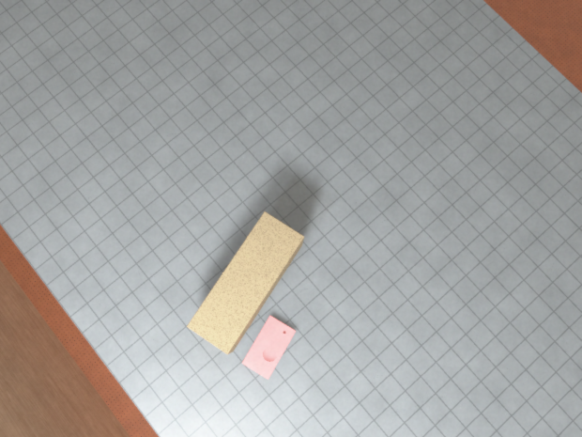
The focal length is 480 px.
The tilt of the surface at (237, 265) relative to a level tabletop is 0 degrees.
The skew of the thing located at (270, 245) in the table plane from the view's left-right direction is 57 degrees.
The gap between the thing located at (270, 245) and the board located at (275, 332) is 1.9 centimeters.
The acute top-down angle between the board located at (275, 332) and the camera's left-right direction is 60 degrees.
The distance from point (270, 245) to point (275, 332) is 15.7 centimeters.
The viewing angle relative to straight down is 13 degrees.
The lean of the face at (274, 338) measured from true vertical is 90 degrees.
